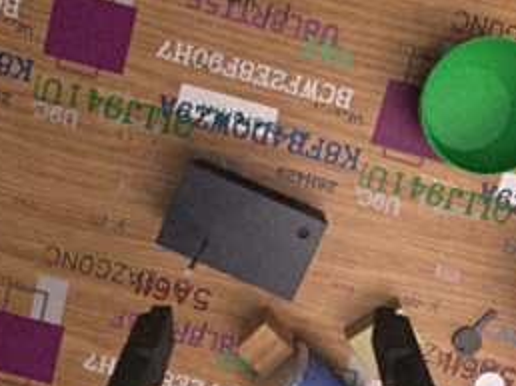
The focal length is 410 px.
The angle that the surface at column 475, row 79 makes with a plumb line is 90 degrees.
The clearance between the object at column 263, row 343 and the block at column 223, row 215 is 0.027 m.
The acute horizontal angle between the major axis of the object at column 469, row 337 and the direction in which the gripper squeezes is 49 degrees.
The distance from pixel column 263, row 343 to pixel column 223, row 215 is 0.106 m.
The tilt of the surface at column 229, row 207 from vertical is 90 degrees.
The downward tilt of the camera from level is 79 degrees.
